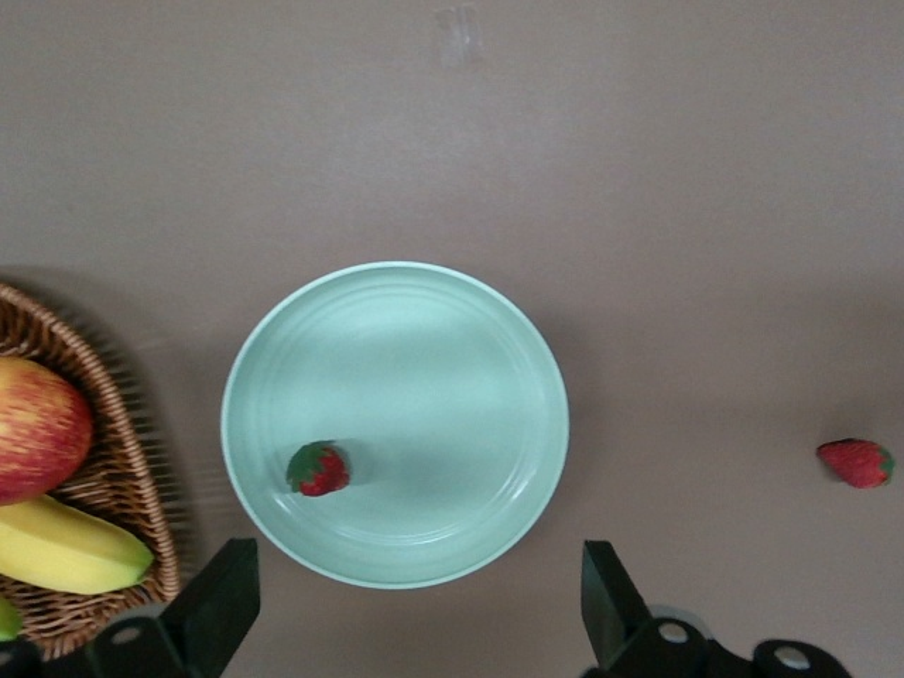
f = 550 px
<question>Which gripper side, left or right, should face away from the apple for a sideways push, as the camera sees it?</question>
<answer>right</answer>
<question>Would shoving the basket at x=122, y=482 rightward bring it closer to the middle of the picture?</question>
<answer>yes</answer>
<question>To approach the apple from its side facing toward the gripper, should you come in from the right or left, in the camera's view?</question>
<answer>right</answer>
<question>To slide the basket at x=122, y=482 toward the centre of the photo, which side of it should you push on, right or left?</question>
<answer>left</answer>
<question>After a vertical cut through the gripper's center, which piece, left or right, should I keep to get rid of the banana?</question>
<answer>right</answer>
